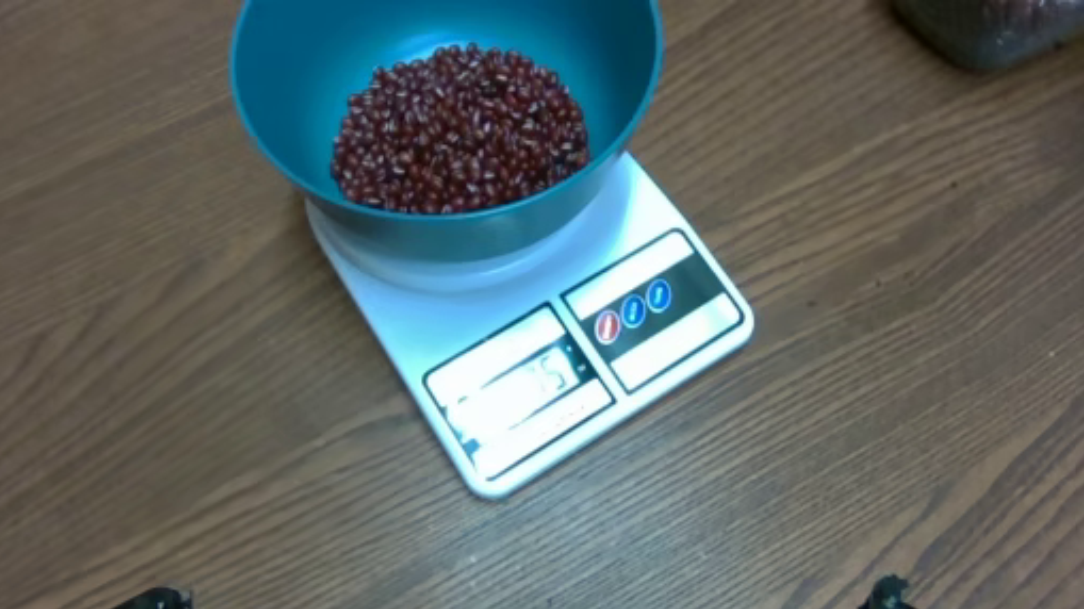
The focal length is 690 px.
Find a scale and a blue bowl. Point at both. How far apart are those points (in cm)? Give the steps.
Scale: at (542, 339), depth: about 31.1 cm
Blue bowl: at (309, 45), depth: about 30.0 cm
Difference in the image plane: about 16.3 cm
Depth difference = 31.1 - 30.0 = 1.1 cm
Total distance = sqrt(difference in the image plane^2 + depth difference^2) = sqrt(16.3^2 + 1.1^2) = 16.3 cm
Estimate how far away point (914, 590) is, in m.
0.290
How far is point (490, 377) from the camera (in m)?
0.305
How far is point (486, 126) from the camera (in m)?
0.314
